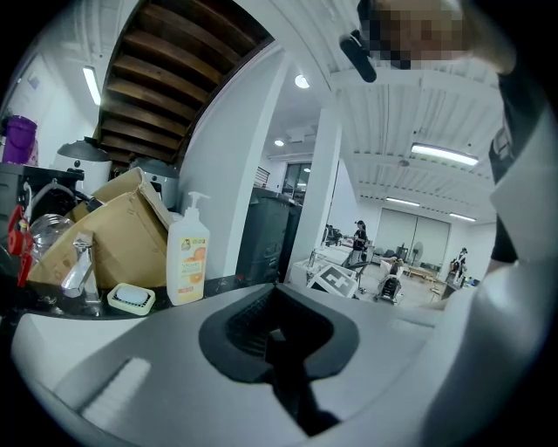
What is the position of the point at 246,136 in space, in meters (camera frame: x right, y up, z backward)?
(-0.203, 0.563, -0.772)

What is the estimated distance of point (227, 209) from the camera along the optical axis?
0.79 m

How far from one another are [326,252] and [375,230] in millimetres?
3221

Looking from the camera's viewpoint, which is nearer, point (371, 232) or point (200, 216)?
point (200, 216)

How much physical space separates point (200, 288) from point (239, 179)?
24.44 inches

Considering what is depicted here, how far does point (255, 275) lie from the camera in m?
1.05

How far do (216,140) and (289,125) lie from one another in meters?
3.21

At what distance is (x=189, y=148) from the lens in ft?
5.48

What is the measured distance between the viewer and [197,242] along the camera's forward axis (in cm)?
30.3

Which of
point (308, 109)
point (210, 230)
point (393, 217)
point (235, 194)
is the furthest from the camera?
point (393, 217)

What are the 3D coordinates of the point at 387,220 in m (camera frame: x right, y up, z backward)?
(3.718, 0.045, -3.679)

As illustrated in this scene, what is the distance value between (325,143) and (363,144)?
162.0 cm

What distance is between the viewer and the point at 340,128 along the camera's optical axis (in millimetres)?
1329

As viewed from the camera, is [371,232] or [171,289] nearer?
[171,289]

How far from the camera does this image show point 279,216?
1183 millimetres

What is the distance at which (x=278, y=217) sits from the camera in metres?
1.17

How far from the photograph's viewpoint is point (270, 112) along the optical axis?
30.12 inches

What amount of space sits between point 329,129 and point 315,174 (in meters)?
0.59

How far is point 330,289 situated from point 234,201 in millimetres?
706

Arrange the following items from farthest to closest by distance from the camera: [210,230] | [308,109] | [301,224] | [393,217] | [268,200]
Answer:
[393,217], [308,109], [301,224], [268,200], [210,230]

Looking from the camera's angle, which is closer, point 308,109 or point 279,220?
point 279,220

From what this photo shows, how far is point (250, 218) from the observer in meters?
1.02

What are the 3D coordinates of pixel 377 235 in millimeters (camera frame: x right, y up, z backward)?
(3399, -460, -3844)
